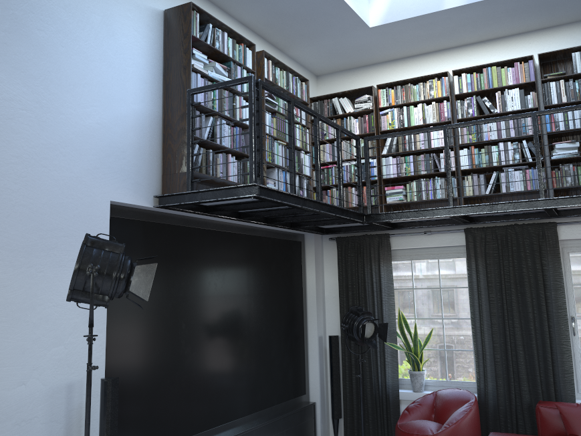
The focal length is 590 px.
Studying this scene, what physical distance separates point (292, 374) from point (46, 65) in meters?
4.31

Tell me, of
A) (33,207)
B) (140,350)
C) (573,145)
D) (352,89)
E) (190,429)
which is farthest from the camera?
(352,89)

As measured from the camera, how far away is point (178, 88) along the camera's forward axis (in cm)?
481

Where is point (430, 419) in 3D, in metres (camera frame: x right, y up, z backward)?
(1.43, -2.06, -6.22)

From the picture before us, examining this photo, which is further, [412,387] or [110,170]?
[412,387]

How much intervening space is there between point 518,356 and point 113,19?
5015mm

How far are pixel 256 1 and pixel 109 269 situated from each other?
3460 mm

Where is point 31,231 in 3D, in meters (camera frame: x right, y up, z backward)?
(-1.61, -0.08, -3.68)

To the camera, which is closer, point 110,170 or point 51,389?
point 51,389

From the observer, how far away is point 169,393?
4.90 metres

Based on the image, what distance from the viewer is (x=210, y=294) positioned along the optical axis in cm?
549

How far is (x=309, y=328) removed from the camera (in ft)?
23.5

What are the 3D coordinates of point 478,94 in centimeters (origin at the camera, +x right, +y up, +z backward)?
(210, 138, -656)

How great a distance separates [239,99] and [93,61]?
1.55m

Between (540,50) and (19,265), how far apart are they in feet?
18.6

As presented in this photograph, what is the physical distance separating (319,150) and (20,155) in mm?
2590

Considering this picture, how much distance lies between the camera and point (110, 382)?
3.88 m

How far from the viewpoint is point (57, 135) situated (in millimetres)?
3903

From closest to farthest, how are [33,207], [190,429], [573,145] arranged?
[33,207], [190,429], [573,145]

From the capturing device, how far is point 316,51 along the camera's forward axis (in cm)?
690

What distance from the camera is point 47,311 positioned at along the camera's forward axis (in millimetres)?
3759

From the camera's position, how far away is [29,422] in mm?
3600

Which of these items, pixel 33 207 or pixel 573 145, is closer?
pixel 33 207
